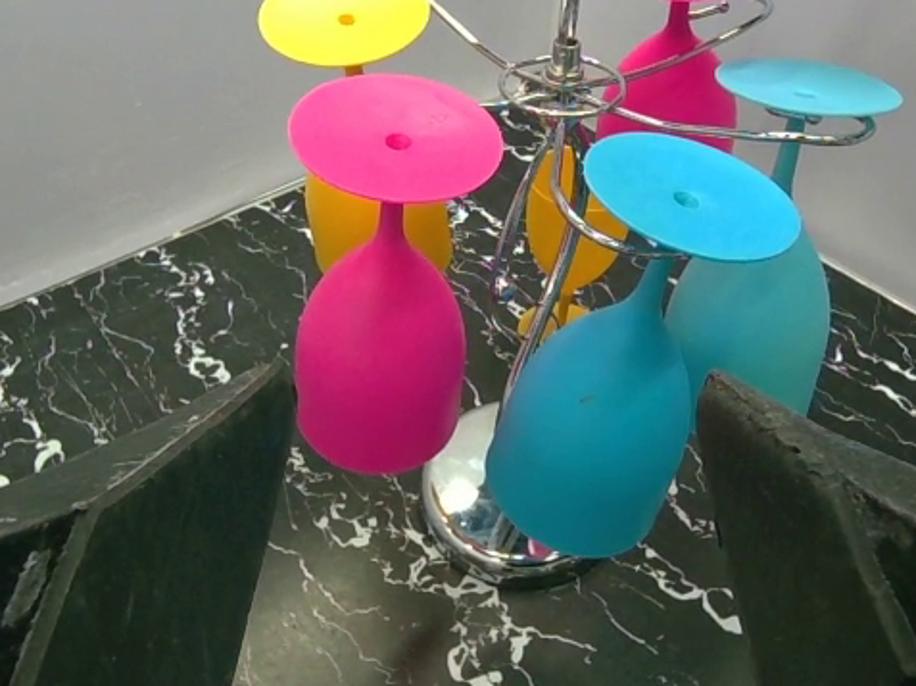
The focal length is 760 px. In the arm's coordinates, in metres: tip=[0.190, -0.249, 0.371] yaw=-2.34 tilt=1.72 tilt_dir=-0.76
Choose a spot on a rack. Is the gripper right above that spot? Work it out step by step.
Rack: at (563, 75)
Spot straight below the gripper: below the picture
Gap right in the picture ≈ 0.029 m
Gap up in the picture ≈ 0.202 m
Picture right, in the arm's axes = (cos(yaw), sin(yaw)) = (cos(-2.34), sin(-2.34)) = (-0.696, -0.718)
Picture up, in the arm's axes = (-sin(yaw), cos(yaw)) = (0.718, -0.696)
Move = gap right · picture right + gap up · picture up = 0.029 · (-0.696, -0.718) + 0.202 · (0.718, -0.696) = (0.125, -0.161) m
New position = tip + move = (0.190, -0.249) + (0.125, -0.161) = (0.315, -0.410) m
Distance to move = √(0.125² + (-0.161)²) = 0.204 m
Lined up (within 0.02 m)? 0.204 ≥ 0.02, so no
